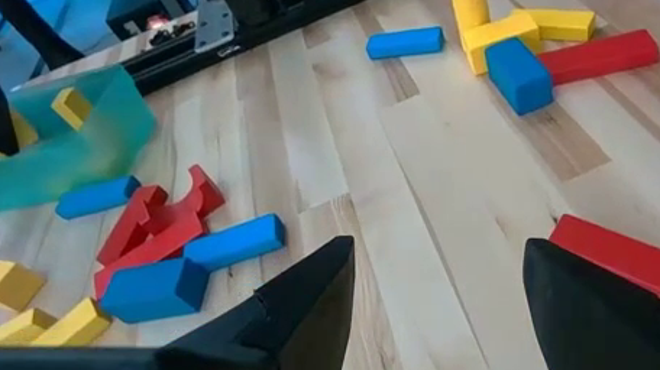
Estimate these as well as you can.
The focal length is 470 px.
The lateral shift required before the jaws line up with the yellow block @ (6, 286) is 32.3 cm left.
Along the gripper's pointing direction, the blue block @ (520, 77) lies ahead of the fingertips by 25.9 cm.
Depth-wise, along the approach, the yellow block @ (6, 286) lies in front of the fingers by 21.8 cm.
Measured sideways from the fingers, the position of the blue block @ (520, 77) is 7.8 cm right.
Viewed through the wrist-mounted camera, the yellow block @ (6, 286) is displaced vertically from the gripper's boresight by 15.1 cm down.
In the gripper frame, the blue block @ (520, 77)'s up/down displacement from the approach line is 0.7 cm up.
